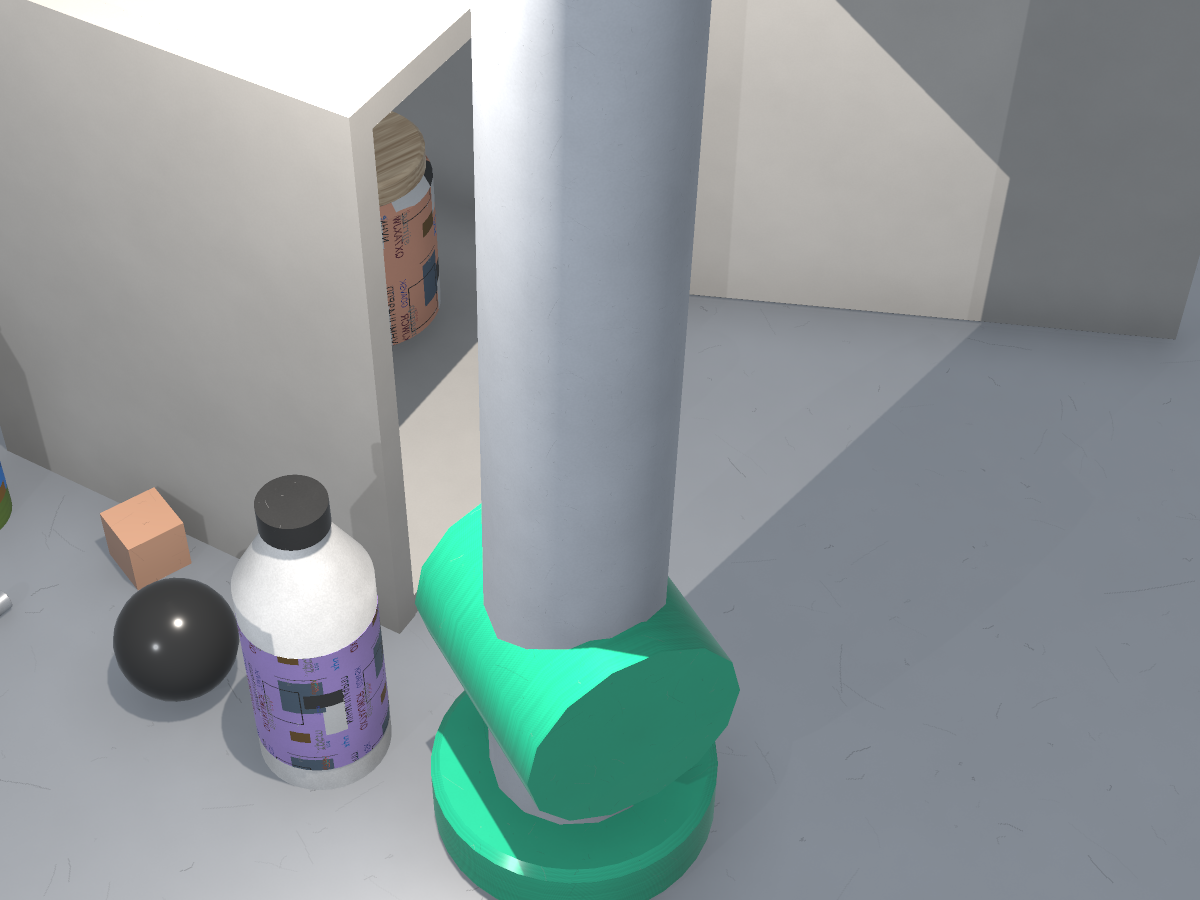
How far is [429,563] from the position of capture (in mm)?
822

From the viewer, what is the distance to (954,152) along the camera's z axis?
1.04m

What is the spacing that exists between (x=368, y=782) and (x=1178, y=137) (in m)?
0.51

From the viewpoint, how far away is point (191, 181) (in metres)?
0.82

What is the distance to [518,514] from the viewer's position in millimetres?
726

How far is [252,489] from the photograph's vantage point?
952 mm

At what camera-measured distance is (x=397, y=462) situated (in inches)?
35.26

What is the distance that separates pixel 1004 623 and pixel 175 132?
17.84 inches

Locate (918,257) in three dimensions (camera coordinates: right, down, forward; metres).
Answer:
(0.173, -0.105, 1.097)

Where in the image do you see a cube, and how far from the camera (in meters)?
(146, 538), 0.969 meters

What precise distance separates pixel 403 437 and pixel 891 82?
307 millimetres

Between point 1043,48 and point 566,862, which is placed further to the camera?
point 1043,48

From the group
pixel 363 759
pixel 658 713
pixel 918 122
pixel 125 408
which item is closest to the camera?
pixel 658 713

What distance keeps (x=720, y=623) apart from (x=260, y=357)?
25.8cm

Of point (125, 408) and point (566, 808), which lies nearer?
point (566, 808)

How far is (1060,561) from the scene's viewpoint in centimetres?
100.3

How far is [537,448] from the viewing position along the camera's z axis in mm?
696

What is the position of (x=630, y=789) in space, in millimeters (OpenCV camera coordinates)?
(12, 137, 816)
